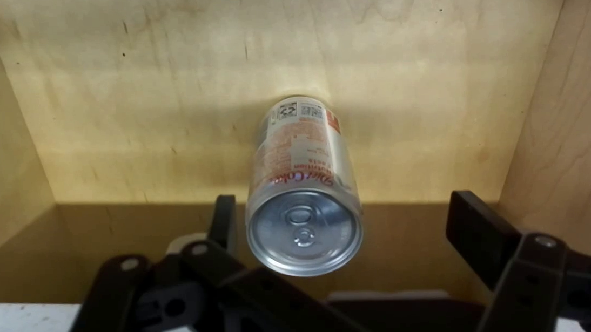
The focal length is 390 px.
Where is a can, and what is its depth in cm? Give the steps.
Location: (304, 228)
Opposite edges: (249, 190), (355, 182)
Span in the image = sqrt((355 - 249)^2 + (190 - 182)^2) = 106 px
Physical span ≈ 5.1 cm
Depth = focal length * physical span / span in the image = 390 * 5.1 / 106 = 18.8 cm
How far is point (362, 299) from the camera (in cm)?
9.3
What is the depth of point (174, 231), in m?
0.324
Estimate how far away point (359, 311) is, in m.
0.090
